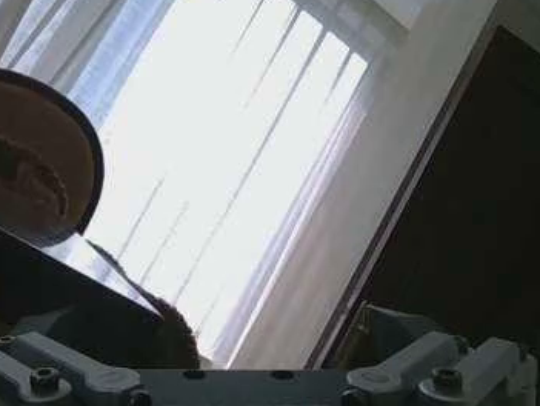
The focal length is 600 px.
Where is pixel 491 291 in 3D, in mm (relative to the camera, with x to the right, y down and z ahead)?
(711, 286, 2066)

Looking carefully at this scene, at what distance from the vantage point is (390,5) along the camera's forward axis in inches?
110.65

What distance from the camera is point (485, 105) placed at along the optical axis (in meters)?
2.06

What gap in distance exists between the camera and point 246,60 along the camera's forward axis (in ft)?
9.25

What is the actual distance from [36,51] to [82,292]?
240.4 centimetres

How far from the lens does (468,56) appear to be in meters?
2.19

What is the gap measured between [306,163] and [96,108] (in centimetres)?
108.6

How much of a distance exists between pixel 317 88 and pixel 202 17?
0.69 metres

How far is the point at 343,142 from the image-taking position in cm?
311.9

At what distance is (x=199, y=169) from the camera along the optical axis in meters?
2.75

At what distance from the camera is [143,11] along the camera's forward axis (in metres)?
2.57

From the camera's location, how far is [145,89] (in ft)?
8.53

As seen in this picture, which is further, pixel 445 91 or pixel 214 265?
pixel 214 265

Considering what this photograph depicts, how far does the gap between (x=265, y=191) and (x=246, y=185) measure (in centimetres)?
10.6

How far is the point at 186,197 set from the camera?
8.972 ft

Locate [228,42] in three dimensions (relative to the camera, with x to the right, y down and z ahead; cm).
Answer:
(-19.6, -74.7, 276.9)

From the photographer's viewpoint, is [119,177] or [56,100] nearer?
[56,100]

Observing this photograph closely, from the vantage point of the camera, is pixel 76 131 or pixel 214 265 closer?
pixel 76 131

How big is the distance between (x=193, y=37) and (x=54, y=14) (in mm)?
622

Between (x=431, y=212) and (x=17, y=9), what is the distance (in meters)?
1.74

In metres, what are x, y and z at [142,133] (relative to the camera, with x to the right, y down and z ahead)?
(-0.566, -0.310, 2.611)
